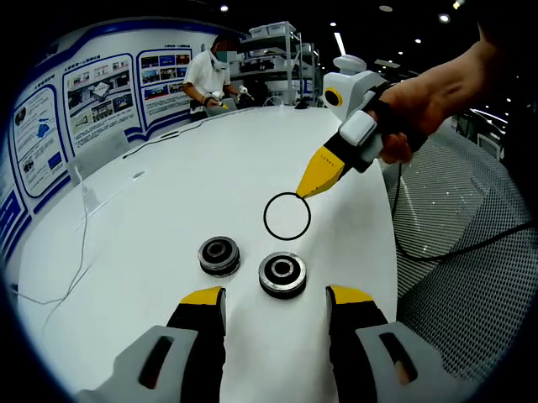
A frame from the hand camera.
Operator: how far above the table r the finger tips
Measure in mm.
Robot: 37
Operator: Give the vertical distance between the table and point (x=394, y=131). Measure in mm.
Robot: 123
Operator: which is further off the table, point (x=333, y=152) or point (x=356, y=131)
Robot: point (x=356, y=131)
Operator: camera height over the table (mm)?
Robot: 154
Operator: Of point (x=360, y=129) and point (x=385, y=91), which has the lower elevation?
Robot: point (x=360, y=129)
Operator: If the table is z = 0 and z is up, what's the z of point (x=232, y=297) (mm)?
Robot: 0
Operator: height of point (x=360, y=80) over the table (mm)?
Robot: 172
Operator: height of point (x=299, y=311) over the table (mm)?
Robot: 0
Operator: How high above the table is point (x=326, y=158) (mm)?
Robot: 98
